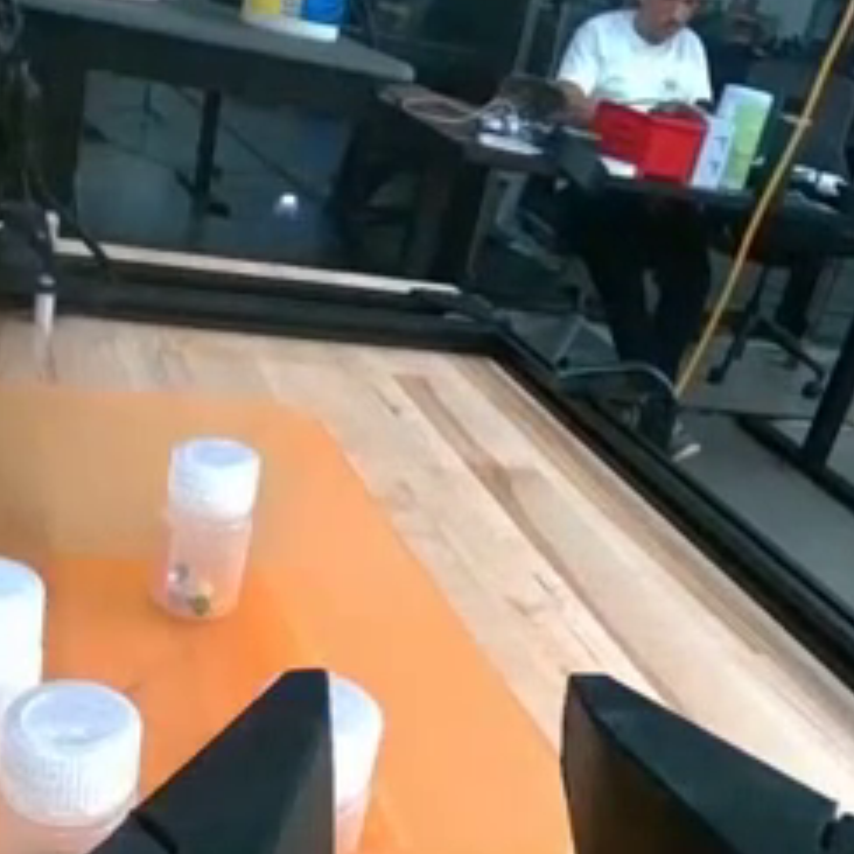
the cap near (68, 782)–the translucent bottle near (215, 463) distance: 17.6 cm
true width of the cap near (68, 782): 2.9 cm
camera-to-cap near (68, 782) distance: 24.9 cm
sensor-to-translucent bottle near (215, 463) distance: 40.6 cm
